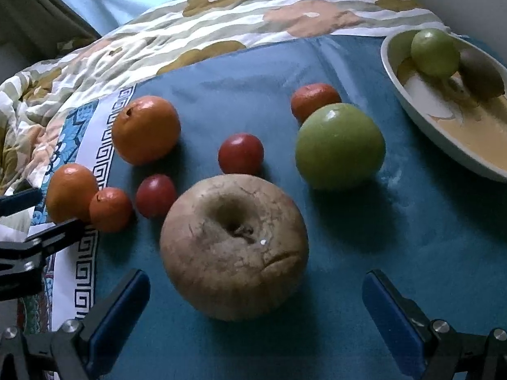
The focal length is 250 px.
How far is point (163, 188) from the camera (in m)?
0.164
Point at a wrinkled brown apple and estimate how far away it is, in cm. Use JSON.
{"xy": [234, 241], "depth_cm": 10.0}
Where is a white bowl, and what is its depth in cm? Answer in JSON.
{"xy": [396, 47], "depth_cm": 17.9}
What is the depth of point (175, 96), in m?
0.239
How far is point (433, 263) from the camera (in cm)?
12.5
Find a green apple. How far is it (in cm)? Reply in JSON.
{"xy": [341, 146], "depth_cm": 12.4}
